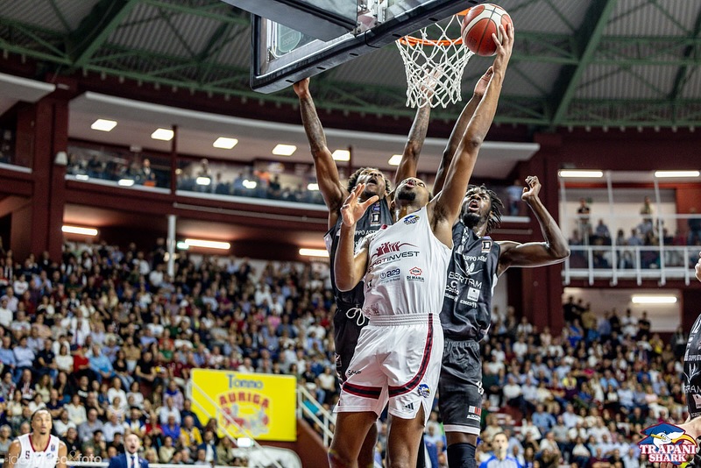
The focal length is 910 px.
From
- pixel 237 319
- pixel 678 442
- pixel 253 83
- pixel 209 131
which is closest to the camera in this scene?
pixel 678 442

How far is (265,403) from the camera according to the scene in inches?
807

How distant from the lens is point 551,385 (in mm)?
24344

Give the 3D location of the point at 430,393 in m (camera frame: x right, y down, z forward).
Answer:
(0.54, 1.08, 6.17)

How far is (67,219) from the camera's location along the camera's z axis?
29.1 metres

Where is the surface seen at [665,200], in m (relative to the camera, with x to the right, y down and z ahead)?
(11.62, -1.24, 33.62)

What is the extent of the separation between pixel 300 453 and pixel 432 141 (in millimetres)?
12563

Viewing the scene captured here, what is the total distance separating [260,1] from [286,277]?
2277cm

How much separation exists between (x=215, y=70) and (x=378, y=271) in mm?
23157

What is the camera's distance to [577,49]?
27.5 m

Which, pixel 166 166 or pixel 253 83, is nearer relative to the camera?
pixel 253 83

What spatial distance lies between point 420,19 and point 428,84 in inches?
121

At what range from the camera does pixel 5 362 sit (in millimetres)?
17516

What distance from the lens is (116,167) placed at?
2656 cm

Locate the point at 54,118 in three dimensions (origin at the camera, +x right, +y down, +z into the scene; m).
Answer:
(-8.52, -3.32, 26.28)

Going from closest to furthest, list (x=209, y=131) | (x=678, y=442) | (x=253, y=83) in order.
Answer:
(x=678, y=442) < (x=253, y=83) < (x=209, y=131)

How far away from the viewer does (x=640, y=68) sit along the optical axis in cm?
2998

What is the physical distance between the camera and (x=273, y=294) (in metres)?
27.3

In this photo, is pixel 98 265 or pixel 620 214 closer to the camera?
pixel 98 265

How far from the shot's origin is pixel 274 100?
28.7m

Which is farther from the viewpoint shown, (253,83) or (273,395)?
(273,395)

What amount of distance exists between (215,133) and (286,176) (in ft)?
8.82

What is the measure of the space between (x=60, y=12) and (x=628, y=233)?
20513mm
